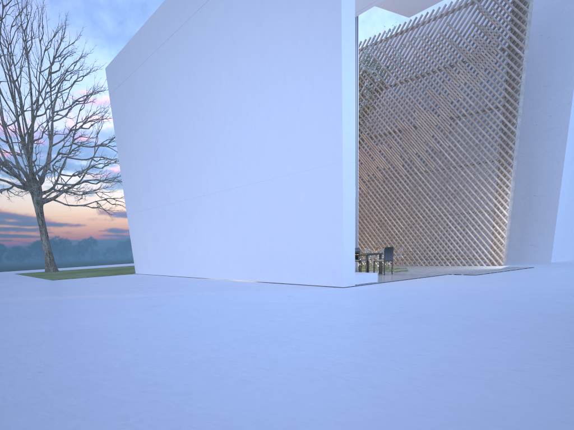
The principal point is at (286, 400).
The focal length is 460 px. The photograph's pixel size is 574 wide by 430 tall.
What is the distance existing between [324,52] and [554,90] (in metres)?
4.94

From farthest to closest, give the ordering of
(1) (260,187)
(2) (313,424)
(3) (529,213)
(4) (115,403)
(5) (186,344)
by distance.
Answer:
(3) (529,213) > (1) (260,187) > (5) (186,344) > (4) (115,403) > (2) (313,424)

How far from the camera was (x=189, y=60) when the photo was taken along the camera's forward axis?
23.8ft

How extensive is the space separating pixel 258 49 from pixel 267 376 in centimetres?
586

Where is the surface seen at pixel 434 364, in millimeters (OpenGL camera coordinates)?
(668, 164, -2095)

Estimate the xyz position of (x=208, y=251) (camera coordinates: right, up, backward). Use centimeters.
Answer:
(-139, 264, -819)

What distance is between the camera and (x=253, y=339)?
2.84 meters

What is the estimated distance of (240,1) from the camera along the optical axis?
5969 mm

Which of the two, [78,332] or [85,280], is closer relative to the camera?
[78,332]

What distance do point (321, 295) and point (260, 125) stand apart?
2945 mm

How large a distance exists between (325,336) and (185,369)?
98 cm

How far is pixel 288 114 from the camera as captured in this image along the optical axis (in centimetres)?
573

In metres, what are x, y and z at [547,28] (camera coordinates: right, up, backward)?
(4.23, 6.05, -7.49)

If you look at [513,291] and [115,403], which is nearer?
[115,403]

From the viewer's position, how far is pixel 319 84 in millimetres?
5196

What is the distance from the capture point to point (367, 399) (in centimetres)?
168

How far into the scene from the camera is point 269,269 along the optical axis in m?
6.80

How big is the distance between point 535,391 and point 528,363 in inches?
16.3

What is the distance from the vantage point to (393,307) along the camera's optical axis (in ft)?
12.7

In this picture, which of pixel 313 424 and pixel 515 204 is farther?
pixel 515 204

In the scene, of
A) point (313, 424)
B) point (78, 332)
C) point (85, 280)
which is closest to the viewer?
point (313, 424)

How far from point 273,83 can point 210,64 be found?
1710 millimetres

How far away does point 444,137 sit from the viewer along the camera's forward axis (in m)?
8.13
